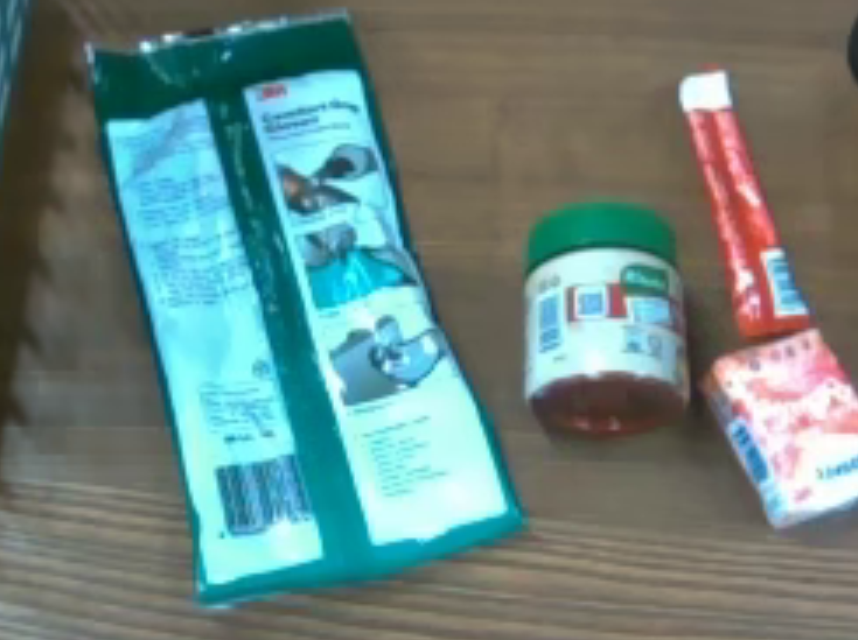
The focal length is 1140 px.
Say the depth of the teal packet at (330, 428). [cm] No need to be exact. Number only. 49
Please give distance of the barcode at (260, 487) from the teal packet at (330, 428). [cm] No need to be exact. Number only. 4
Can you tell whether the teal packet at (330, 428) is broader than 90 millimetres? yes
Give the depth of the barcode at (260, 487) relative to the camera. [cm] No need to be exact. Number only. 47
